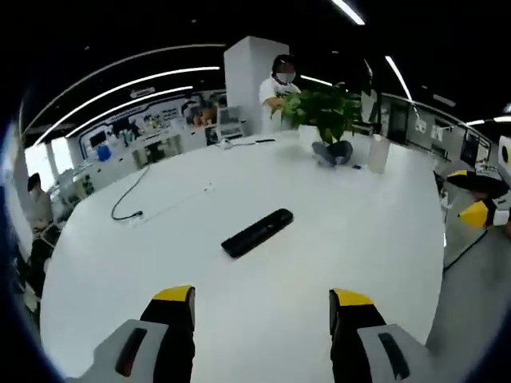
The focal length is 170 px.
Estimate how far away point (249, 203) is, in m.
0.405
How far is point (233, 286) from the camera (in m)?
0.222
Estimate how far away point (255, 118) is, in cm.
258.8
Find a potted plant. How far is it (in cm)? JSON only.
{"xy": [330, 109], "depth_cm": 53.2}
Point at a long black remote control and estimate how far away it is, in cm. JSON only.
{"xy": [238, 245], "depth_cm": 27.9}
